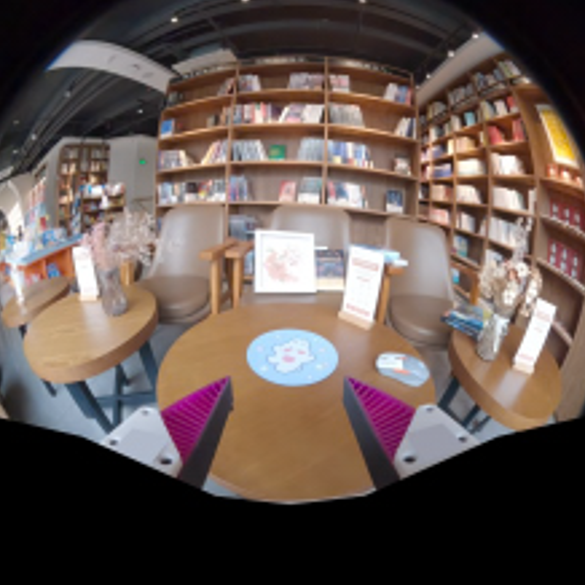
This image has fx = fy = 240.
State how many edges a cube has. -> A cube has 12 edges.
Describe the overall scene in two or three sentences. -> The view shows a bookshop or reading area with tall wooden shelves full of books along the walls. Several round wooden tables and brownish-grey chairs fill the foreground, with signs and vases of dried flowers on the tables. Two gripper fingers with magenta inner surfaces reach in from the bottom.
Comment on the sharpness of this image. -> Slightly soft and low resolution.
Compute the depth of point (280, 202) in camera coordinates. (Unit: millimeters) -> 2059
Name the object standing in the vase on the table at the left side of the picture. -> It is a bunch of pale pinkish dried flowers.
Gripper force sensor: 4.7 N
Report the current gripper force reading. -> 4.7 N
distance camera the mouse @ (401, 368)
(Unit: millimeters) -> 430
